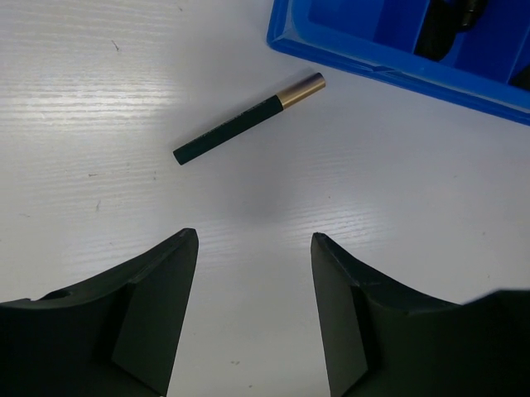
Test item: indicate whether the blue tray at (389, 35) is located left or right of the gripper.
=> right
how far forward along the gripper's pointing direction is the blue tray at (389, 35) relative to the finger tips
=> 163 mm
